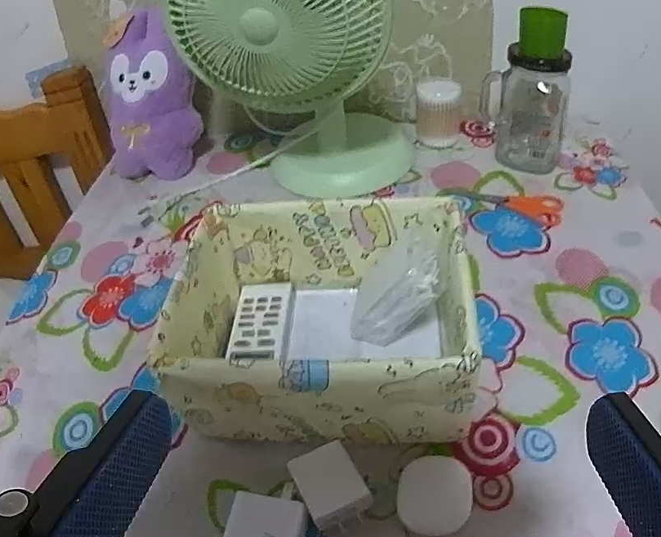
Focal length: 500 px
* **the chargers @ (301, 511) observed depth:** 28.5 centimetres
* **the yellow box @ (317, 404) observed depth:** 29.2 centimetres
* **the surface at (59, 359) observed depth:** 42.7 centimetres
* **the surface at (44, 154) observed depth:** 73.2 centimetres
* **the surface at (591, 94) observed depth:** 61.7 centimetres
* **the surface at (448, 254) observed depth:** 34.4 centimetres
